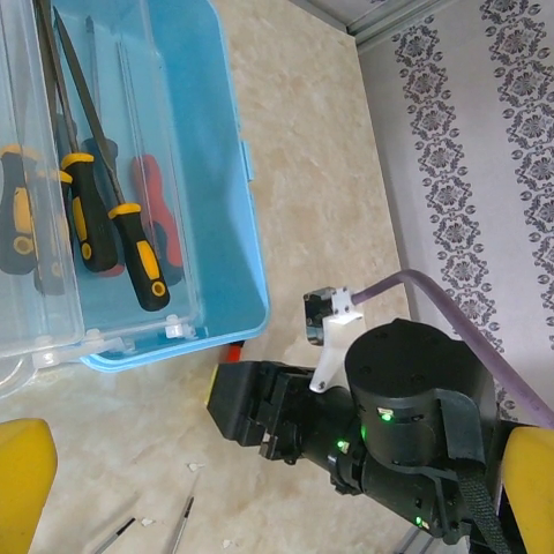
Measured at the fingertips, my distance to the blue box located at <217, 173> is 29.9 cm.
